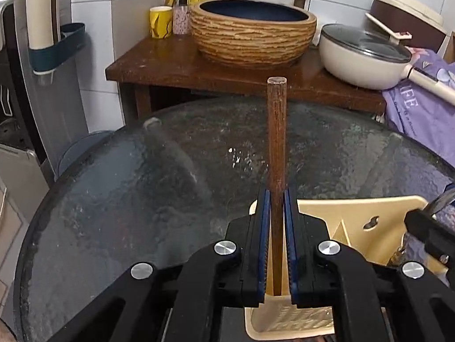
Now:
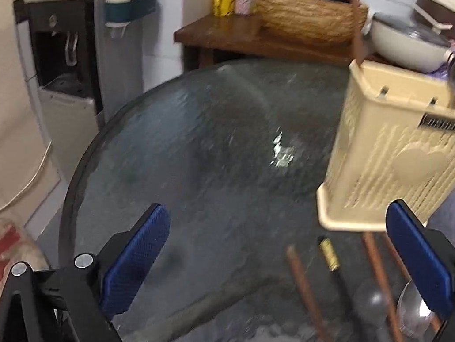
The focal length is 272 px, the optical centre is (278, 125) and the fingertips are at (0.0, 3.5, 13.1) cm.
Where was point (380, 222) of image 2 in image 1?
[312, 330]
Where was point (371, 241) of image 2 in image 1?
out of view
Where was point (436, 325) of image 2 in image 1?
out of view
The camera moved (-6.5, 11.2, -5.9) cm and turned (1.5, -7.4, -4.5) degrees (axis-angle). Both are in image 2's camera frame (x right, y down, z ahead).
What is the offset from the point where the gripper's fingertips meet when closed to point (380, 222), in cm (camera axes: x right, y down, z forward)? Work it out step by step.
Same point in image 1: (312, 330)
Lens distortion: too large to triangulate
Estimated depth ≈ 26.3 cm
Right of the camera ≈ 11.0 cm
Down from the camera ≈ 10.4 cm
From the fingertips = (right, down, depth) - fingertips = (11.0, 10.4, 26.3) - (0.0, 3.5, 13.1) = (11.0, 6.9, 13.2) cm
Would the fingertips close on that exact spot? no
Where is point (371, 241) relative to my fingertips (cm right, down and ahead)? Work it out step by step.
Same point in image 1: out of view, so can't triangulate
Estimated depth ≈ 25.0 cm
Right of the camera ≈ 9.6 cm
Down from the camera ≈ 11.9 cm
From the fingertips = (right, down, depth) - fingertips = (9.6, 11.9, 25.0) - (0.0, 3.5, 13.1) = (9.6, 8.4, 11.9) cm
Would the fingertips close on that exact spot? no
